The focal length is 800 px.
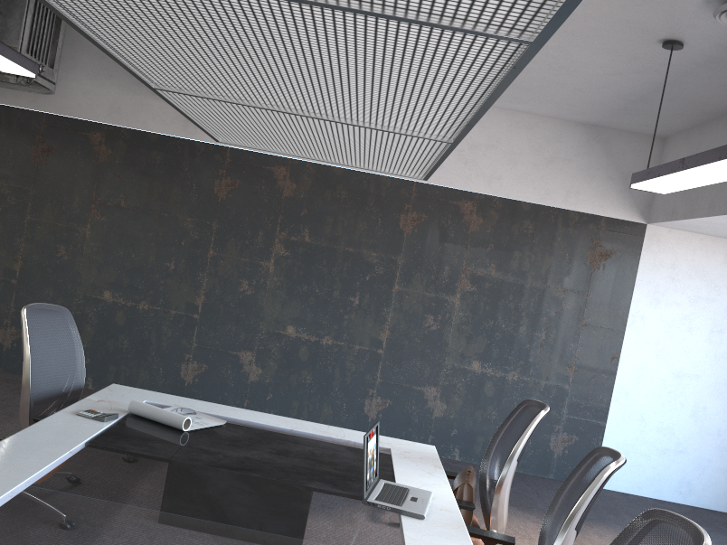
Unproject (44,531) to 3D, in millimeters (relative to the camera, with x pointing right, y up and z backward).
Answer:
(-964, -785, -2381)

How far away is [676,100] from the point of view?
6206mm

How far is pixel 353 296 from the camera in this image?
25.1ft

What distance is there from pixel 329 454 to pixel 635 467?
471cm

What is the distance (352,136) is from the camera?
3.97m

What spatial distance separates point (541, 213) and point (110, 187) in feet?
13.5

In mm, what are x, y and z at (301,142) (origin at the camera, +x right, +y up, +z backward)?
(-350, 735, -4529)

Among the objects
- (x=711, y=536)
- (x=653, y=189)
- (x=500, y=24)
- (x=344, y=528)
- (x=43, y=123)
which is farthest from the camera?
(x=43, y=123)

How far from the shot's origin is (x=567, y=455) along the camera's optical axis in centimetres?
768

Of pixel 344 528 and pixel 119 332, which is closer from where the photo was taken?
pixel 344 528

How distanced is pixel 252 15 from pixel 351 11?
1.25 feet

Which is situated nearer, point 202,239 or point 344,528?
point 344,528

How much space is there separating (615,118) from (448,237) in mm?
1800

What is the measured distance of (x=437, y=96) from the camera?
2.69 metres

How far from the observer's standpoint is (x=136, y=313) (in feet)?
25.1

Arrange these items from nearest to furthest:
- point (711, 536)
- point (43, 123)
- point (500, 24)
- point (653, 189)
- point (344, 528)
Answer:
1. point (500, 24)
2. point (344, 528)
3. point (653, 189)
4. point (711, 536)
5. point (43, 123)

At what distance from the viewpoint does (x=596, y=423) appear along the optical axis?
7670 mm

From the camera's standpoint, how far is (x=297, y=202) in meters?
7.62

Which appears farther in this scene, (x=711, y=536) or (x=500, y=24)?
(x=711, y=536)

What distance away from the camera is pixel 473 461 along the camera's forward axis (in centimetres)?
767

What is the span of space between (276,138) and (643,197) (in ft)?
14.3

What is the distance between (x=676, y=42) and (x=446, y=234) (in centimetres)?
315

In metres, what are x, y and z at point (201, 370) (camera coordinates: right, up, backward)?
(-1.56, -0.94, -7.65)
